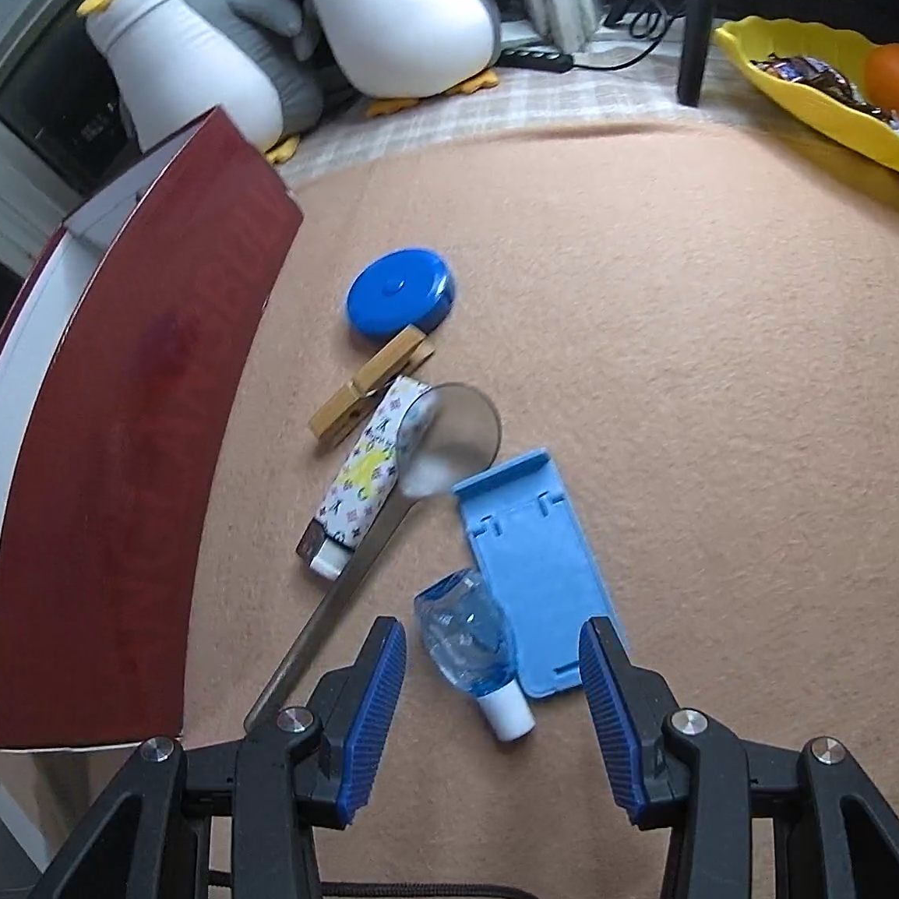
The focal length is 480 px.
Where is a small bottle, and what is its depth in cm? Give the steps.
Pixel: (464, 627)
Endpoints: (446, 678), (513, 639)
Size in the image = sqrt((513 - 446)^2 + (678 - 639)^2) = 78 px
Physical size ≈ 2.5 cm
Distance = focal length * physical size / size in the image = 480 * 2.5 / 78 = 15.4 cm
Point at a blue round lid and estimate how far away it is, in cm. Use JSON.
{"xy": [408, 287], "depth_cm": 19.3}
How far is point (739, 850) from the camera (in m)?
0.047
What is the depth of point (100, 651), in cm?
13.9
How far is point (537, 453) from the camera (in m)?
0.164
